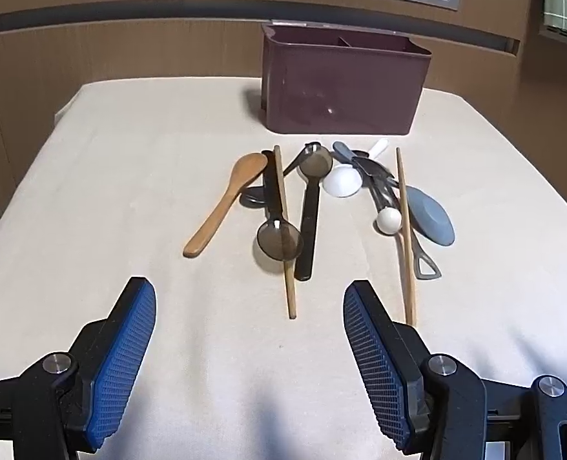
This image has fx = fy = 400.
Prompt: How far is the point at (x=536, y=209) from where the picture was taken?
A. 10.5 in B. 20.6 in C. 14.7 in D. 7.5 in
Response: C

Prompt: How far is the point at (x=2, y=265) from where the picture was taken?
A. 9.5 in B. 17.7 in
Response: A

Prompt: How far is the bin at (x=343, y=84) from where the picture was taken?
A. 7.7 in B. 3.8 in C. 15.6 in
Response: C

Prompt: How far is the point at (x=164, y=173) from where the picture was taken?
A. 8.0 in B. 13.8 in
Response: B

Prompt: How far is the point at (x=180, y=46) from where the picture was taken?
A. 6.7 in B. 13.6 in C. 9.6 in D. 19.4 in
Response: D

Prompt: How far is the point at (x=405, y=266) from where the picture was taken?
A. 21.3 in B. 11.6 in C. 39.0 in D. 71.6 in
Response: B

